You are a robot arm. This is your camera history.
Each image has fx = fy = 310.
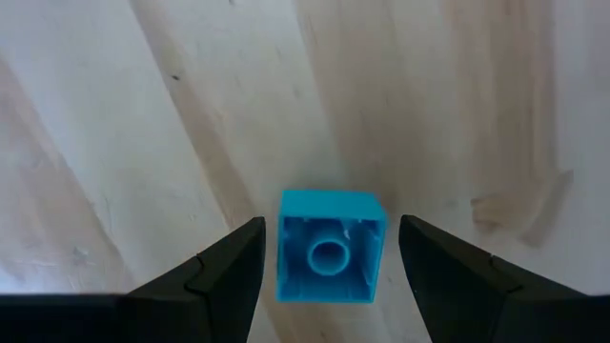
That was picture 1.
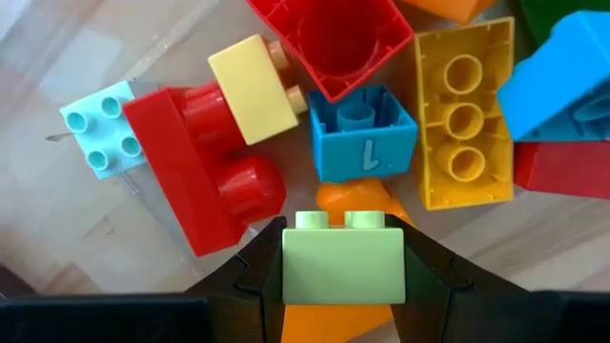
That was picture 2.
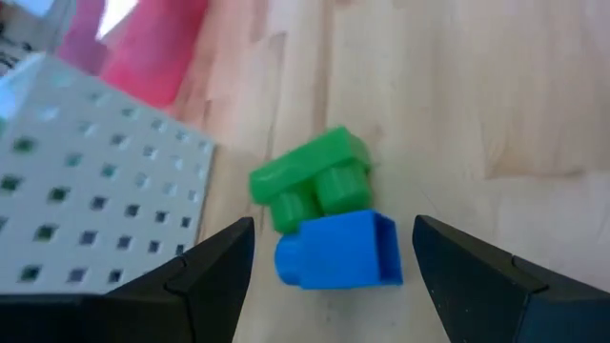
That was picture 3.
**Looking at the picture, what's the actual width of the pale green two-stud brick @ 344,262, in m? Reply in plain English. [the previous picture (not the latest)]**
Around 0.02 m across.

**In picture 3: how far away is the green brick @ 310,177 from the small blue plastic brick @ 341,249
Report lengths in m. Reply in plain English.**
Approximately 0.04 m.

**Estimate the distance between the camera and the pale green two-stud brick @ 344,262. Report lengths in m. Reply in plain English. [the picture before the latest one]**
About 0.08 m.

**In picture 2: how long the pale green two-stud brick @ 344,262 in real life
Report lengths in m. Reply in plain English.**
I make the pale green two-stud brick @ 344,262 about 0.03 m.

